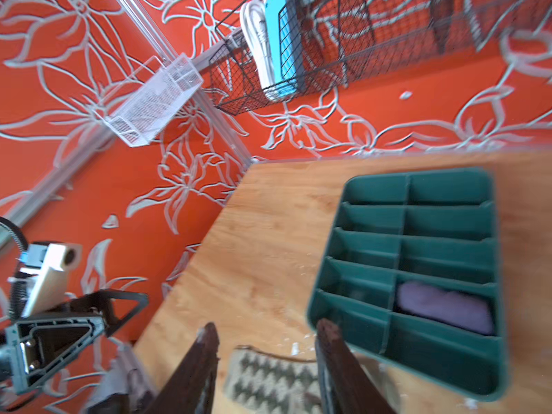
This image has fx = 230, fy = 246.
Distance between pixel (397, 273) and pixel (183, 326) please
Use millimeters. That's roughly 555 mm.
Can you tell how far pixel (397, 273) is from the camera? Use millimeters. Roughly 375 mm.
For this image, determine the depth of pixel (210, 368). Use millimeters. The camera is 81 mm from pixel (210, 368).
